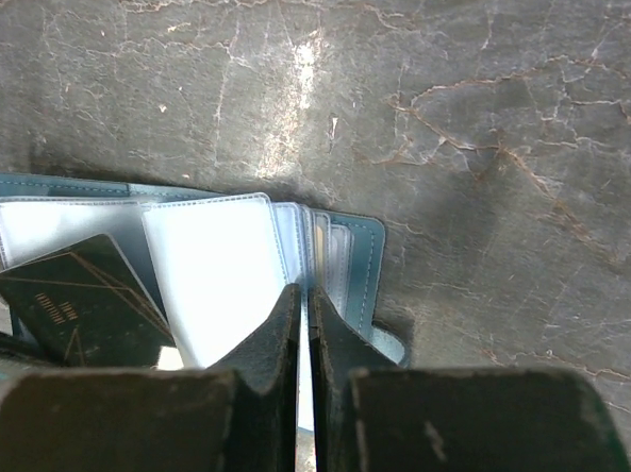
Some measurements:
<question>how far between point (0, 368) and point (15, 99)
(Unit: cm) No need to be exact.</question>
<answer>11 cm</answer>
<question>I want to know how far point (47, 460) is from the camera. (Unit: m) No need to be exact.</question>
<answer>0.03 m</answer>
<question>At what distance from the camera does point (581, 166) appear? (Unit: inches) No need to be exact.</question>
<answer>5 in</answer>
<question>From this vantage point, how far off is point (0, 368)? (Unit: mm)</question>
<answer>156 mm</answer>
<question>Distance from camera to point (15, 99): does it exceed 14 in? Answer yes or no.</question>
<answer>no</answer>
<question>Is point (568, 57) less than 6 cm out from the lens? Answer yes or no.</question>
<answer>no</answer>
